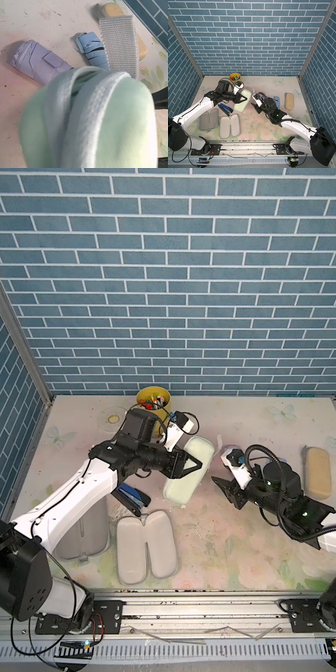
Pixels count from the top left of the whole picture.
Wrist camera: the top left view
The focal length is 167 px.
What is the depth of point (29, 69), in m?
0.293
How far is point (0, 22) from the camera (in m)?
0.334
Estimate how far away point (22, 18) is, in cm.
36.2
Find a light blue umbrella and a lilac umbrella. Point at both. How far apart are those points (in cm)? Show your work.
Light blue umbrella: at (92, 53), depth: about 38.3 cm
Lilac umbrella: at (38, 63), depth: about 30.1 cm
Gap across the image: about 9.7 cm
Depth gap = 38.3 - 30.1 = 8.2 cm
Distance = sqrt(gap across the image^2 + depth gap^2) = sqrt(9.7^2 + 8.2^2) = 12.7 cm
